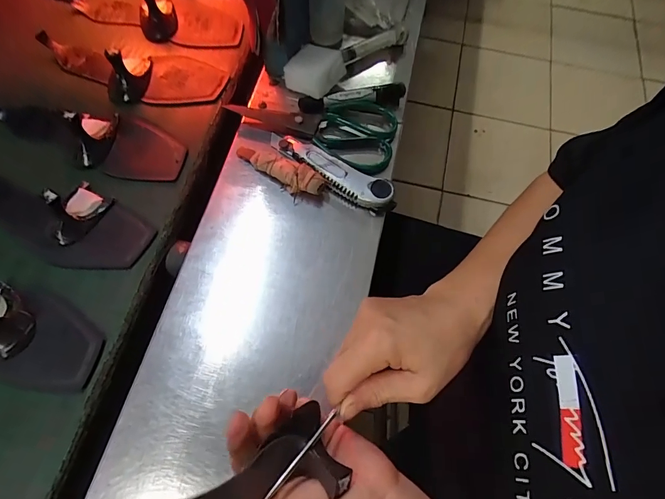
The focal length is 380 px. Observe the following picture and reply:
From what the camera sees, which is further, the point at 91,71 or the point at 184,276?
the point at 91,71

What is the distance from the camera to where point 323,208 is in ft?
1.43

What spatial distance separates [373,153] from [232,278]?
0.753 ft

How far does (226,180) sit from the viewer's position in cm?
44.1

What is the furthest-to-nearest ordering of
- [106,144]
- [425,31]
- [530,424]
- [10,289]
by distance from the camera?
1. [425,31]
2. [106,144]
3. [10,289]
4. [530,424]

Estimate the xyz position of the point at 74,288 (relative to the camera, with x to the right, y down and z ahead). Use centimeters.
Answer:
(-27.2, 4.1, 40.1)

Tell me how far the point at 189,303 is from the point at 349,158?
24.8 cm

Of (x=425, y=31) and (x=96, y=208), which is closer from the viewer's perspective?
(x=96, y=208)

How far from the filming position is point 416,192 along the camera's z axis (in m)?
1.39

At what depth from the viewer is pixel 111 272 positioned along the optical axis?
409 mm

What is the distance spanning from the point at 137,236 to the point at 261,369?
0.21m

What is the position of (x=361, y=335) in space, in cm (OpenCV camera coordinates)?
(2.0, 6.0, 26.3)

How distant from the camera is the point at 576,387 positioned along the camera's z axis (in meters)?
0.20

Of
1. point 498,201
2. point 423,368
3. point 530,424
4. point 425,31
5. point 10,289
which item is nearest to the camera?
point 530,424

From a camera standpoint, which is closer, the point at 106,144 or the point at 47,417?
the point at 47,417

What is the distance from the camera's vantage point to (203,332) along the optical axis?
1.216 ft

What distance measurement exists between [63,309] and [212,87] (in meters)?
0.33

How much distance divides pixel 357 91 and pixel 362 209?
16.2 centimetres

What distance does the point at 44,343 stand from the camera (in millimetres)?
377

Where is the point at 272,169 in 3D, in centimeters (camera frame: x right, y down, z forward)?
(-6.8, -9.1, 43.2)

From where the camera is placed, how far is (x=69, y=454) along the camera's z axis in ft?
1.12

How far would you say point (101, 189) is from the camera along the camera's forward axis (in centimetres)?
44.5

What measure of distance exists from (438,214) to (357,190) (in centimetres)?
107.4
